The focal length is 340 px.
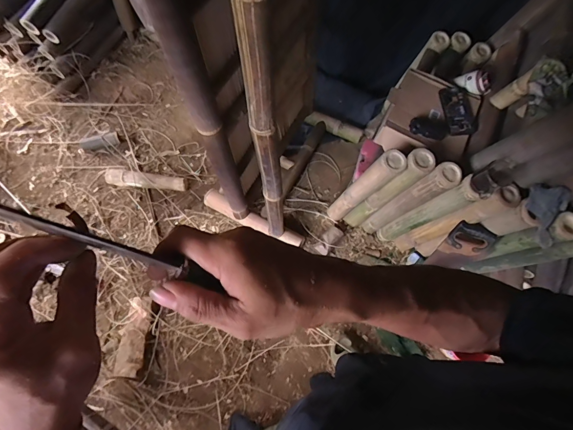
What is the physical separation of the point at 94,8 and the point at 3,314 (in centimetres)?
191.8

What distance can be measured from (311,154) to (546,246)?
3.229ft

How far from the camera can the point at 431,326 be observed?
28.8 cm

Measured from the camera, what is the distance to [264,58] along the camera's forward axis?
602 mm

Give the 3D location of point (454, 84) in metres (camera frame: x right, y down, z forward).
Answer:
(0.549, -0.427, 1.111)

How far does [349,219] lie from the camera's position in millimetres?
1462

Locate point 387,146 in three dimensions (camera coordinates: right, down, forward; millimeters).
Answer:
(313, -211, 1056)

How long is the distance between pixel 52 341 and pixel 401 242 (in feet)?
4.459

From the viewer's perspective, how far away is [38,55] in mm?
1655

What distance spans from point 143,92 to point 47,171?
602 mm

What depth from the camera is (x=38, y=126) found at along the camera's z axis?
1.732 m

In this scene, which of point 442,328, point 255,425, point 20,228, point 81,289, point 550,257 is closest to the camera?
point 81,289

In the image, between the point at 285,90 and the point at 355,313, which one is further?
the point at 285,90

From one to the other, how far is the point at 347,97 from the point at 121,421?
1671 mm

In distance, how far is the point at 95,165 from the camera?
5.473 ft

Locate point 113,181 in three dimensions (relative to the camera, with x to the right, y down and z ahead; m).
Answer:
(-0.782, -0.155, 1.582)

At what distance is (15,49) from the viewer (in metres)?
1.630

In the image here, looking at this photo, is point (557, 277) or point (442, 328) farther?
point (557, 277)

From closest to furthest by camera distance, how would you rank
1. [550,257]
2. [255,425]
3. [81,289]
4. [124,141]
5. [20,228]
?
[81,289] < [550,257] < [255,425] < [20,228] < [124,141]

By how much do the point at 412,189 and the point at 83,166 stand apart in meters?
1.500

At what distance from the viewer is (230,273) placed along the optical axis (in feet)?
0.719

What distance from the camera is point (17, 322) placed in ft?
0.645
